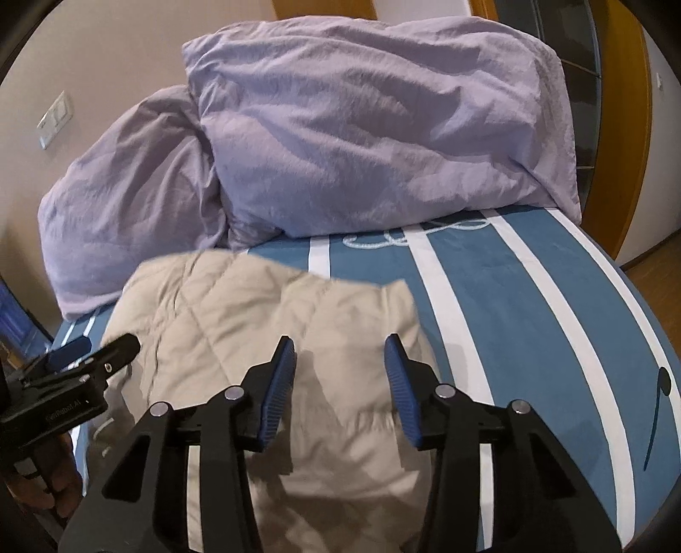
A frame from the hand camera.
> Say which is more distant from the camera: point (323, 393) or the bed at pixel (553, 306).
The bed at pixel (553, 306).
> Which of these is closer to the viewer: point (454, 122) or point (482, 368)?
Point (482, 368).
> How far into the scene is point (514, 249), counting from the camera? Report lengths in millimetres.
277 mm.
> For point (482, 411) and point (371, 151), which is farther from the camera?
Point (371, 151).
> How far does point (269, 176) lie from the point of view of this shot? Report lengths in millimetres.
303 mm.
